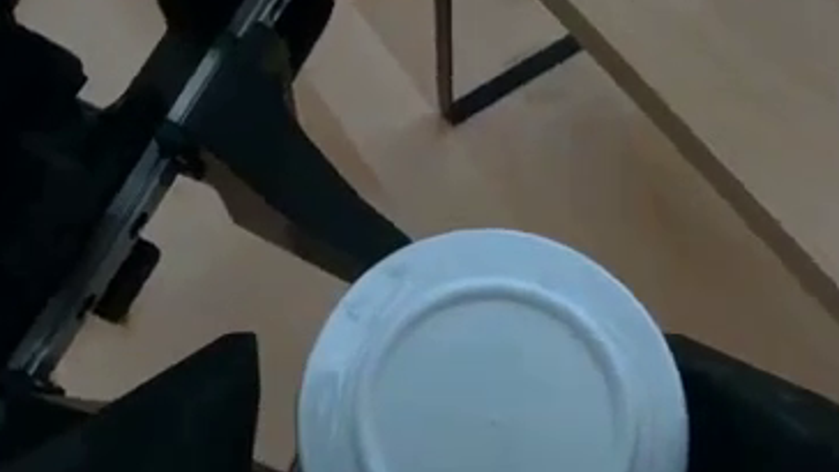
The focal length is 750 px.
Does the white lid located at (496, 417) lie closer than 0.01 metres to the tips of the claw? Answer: no
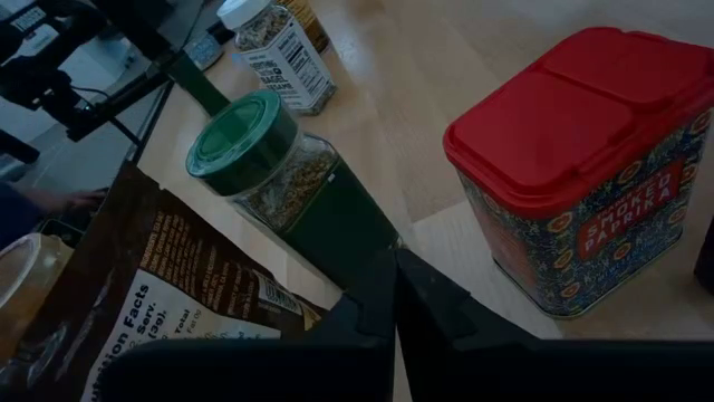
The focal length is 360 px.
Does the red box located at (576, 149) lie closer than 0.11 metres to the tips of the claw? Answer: yes
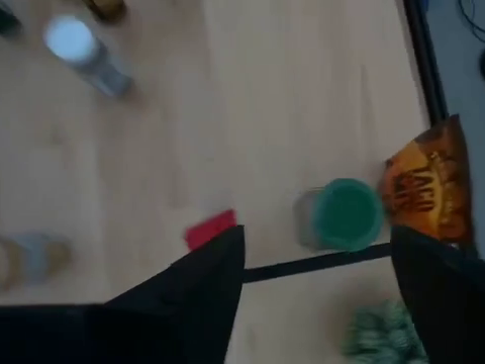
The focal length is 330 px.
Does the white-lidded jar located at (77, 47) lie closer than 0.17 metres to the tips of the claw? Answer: no
